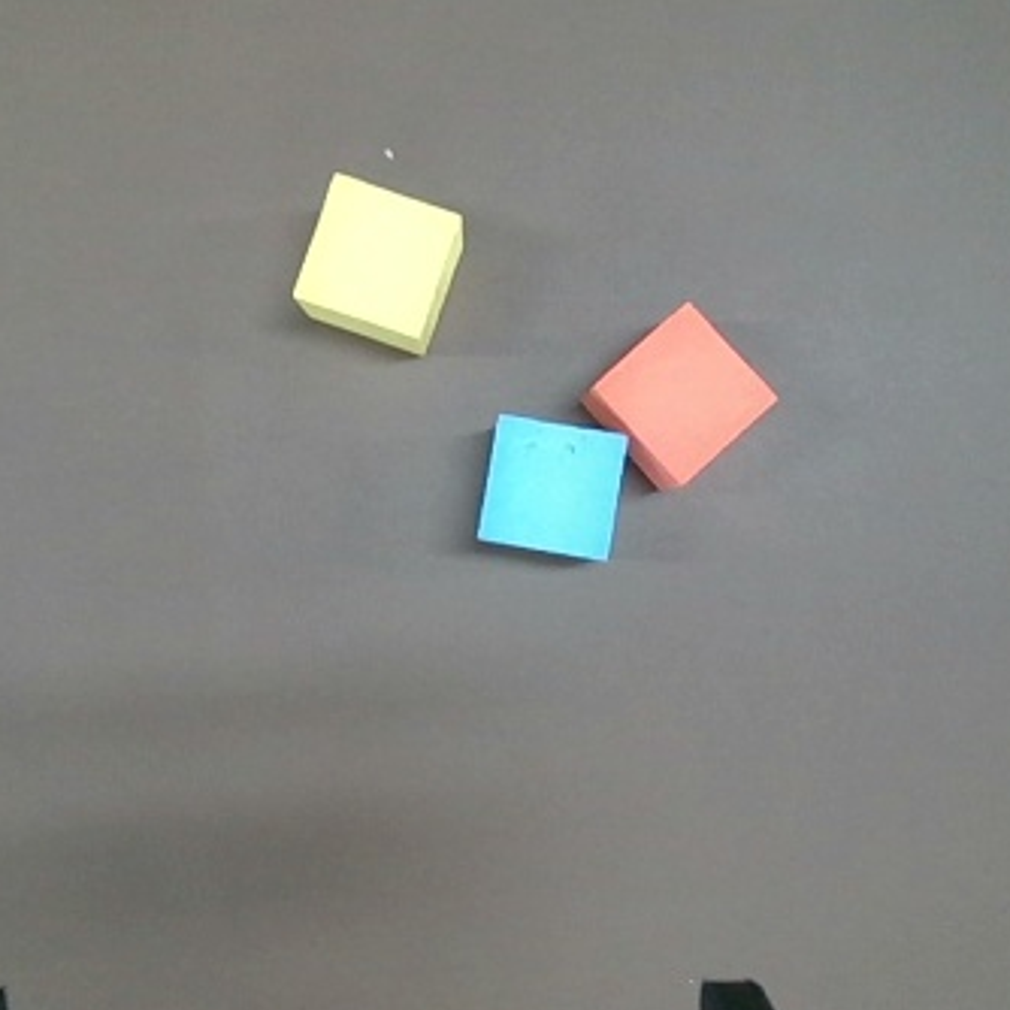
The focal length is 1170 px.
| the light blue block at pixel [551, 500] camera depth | 54 centimeters |
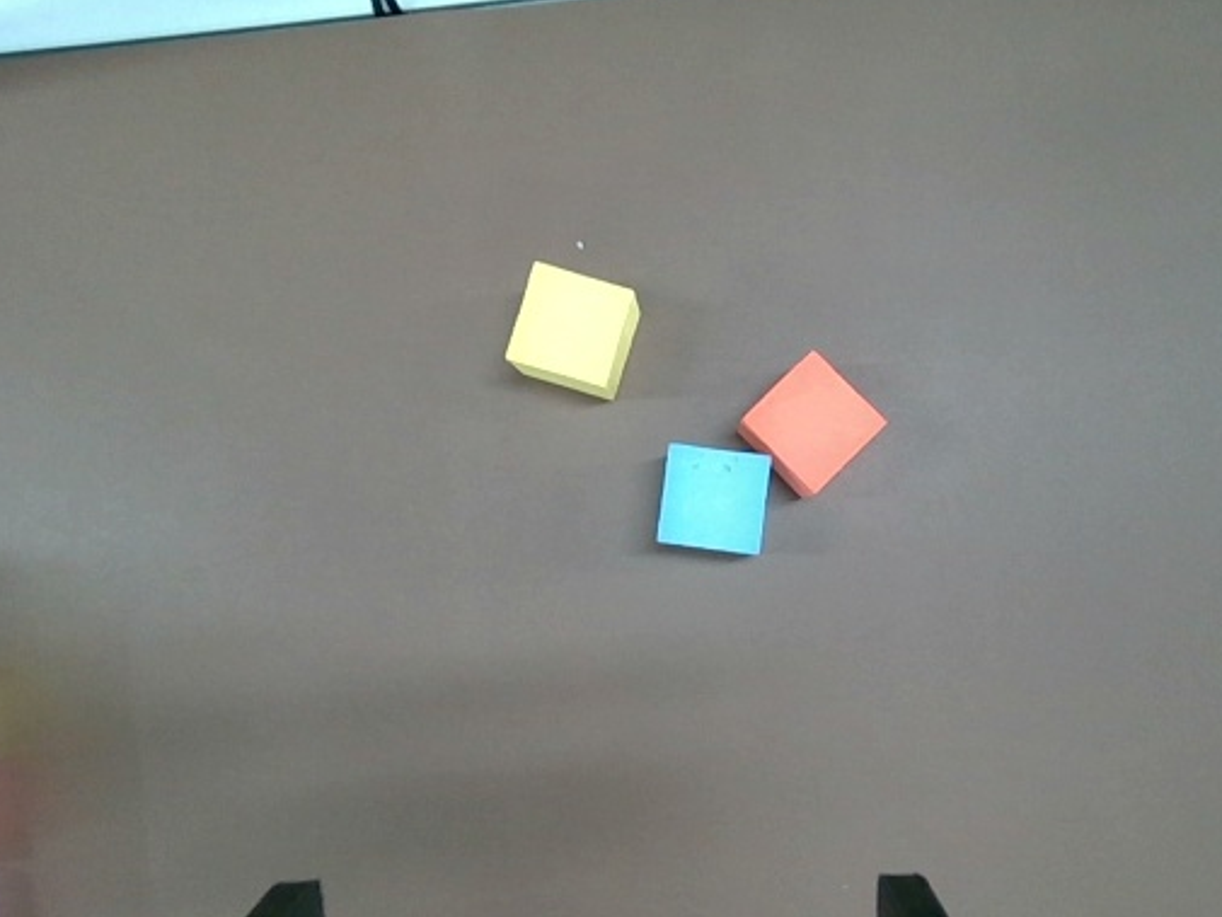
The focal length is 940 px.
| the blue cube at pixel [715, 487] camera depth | 55 centimeters |
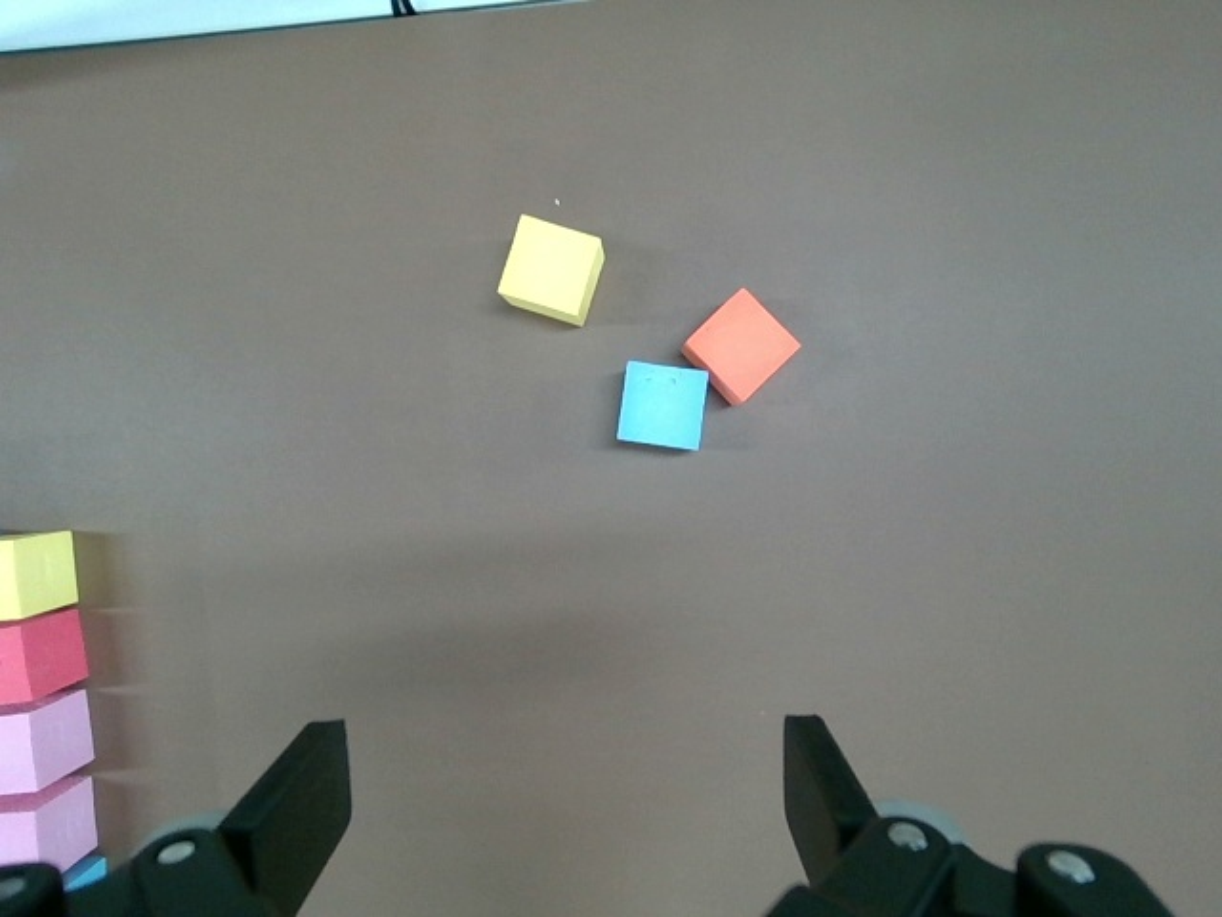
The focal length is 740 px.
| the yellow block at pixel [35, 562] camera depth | 59 centimeters |
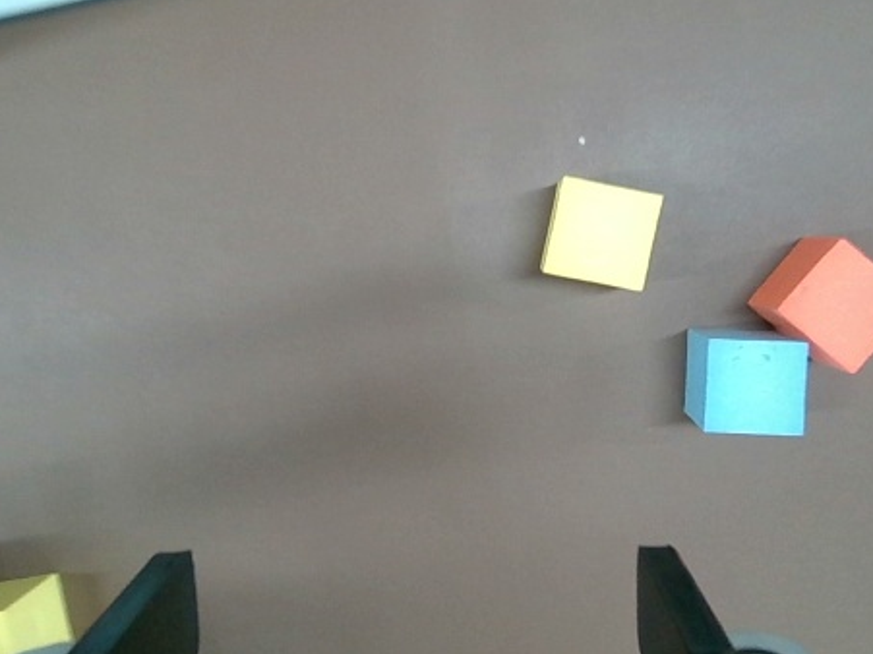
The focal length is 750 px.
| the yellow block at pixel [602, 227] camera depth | 46 centimeters |
